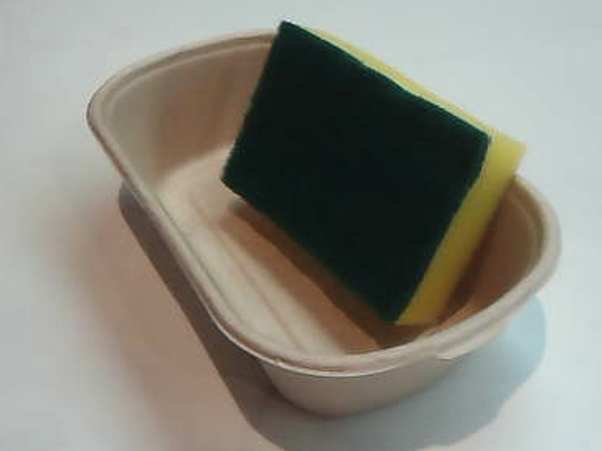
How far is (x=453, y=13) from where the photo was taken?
423 millimetres

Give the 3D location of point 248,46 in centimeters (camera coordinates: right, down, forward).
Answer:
(-2.3, -7.8, 31.3)

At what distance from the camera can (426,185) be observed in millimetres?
225

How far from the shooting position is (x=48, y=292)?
0.271 metres

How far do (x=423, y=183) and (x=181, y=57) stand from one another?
12.7cm

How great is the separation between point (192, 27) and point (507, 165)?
25.9 cm

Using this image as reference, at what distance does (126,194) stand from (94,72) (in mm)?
108

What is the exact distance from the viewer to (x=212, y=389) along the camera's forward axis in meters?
0.235

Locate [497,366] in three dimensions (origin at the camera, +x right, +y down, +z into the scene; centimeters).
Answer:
(6.5, 4.6, 23.8)

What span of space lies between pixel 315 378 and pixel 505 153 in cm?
8.8

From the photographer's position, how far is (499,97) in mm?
355

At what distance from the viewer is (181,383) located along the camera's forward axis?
238mm

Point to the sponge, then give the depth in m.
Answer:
[358, 181], 0.242 m

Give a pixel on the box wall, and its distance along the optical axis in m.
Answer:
(159,127), 0.295 m

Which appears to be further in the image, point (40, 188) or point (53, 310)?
point (40, 188)

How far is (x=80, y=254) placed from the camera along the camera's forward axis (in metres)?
0.285

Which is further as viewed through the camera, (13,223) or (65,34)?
(65,34)

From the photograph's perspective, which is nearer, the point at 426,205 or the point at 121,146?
the point at 426,205

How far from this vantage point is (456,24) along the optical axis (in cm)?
41.3
